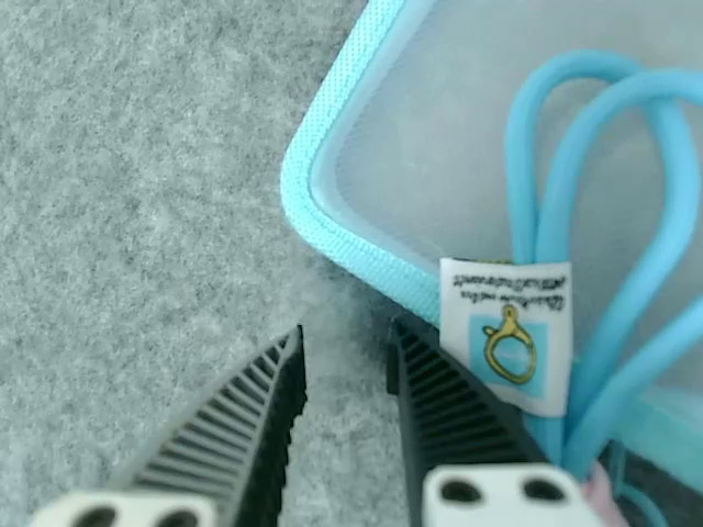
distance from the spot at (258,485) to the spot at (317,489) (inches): 2.8
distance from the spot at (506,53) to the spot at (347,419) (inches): 4.6
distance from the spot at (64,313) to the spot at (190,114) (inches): 3.6
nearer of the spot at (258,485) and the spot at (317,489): spot at (258,485)
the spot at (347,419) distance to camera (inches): 5.8
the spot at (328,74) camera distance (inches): 6.1
